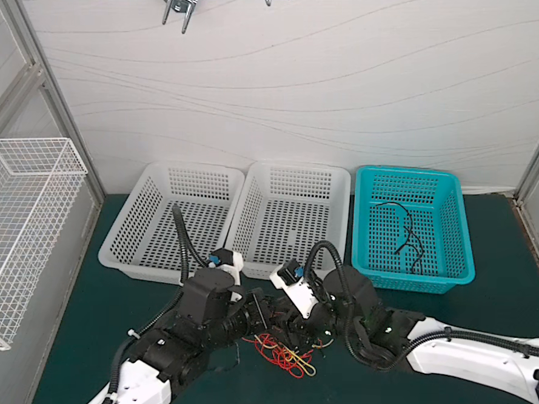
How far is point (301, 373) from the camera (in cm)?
89.8
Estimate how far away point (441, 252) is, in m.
1.115
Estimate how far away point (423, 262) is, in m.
1.103
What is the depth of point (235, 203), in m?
1.083
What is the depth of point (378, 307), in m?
0.663
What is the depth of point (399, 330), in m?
0.629
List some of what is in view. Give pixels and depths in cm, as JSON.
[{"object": "black cable", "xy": [411, 233], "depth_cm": 115.9}, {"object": "teal plastic basket", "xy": [412, 227], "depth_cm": 116.6}]
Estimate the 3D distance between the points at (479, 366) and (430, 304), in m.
0.616
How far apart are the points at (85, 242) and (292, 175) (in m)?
0.586
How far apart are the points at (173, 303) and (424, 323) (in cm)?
35.1
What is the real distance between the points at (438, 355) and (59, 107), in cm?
96.7
